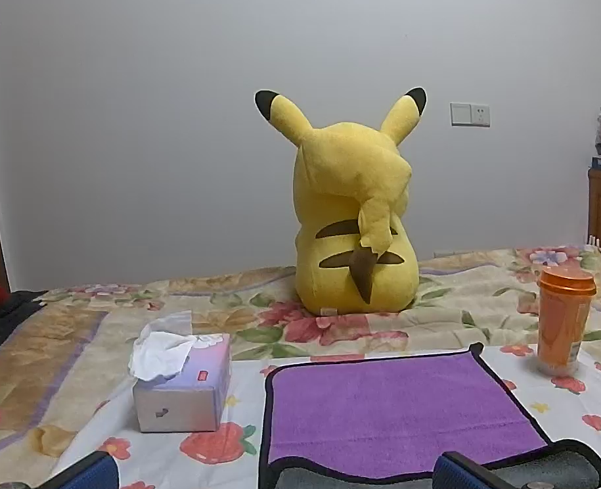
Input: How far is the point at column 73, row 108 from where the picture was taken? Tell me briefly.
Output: 1.77 meters, roughly.
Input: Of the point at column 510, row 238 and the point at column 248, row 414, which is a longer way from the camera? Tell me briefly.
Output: The point at column 510, row 238 is deeper.
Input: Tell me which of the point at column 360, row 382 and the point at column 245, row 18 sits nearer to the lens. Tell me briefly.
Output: The point at column 360, row 382 is nearer the lens.
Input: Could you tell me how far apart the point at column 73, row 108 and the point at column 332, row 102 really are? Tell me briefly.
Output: Close to 1.02 meters.
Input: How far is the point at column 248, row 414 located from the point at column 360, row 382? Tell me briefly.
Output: I'd say 0.15 meters.
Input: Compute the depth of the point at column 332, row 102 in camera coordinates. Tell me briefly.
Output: Maybe 1.85 meters.
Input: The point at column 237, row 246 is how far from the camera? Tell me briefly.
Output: 1.92 meters or so.
